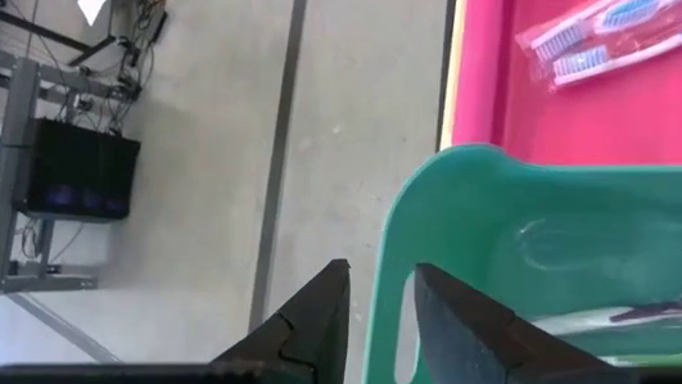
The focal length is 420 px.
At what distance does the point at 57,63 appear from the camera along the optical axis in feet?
9.264

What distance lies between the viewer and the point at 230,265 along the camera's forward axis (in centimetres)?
173.5

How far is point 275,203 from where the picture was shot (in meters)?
1.632

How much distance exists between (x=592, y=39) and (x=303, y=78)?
1467mm

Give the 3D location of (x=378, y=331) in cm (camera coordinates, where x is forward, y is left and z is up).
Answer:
(19.8, -1.8, -6.7)

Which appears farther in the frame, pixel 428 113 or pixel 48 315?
pixel 48 315

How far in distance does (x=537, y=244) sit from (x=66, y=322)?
3.090 m

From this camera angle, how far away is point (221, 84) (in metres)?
1.972

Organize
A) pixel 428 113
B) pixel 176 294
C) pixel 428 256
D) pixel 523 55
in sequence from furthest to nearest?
1. pixel 176 294
2. pixel 428 113
3. pixel 523 55
4. pixel 428 256

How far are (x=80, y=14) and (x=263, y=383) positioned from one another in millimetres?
3540

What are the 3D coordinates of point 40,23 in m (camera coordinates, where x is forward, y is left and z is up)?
(3.354, 2.402, 1.344)

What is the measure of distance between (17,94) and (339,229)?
5.881 feet

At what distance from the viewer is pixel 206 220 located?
6.186ft

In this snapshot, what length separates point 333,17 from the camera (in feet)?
5.243

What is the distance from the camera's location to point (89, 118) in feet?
8.052

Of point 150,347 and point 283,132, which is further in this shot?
point 150,347

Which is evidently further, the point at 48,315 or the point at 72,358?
the point at 48,315

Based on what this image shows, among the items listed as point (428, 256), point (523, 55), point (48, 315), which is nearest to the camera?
point (428, 256)

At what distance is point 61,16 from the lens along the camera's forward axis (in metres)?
3.082

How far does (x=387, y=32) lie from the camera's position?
1.429 meters

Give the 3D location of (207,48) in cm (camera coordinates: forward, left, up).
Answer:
(208.3, 66.1, 71.2)

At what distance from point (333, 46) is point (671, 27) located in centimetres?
143.4

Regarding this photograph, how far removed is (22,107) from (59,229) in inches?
31.91
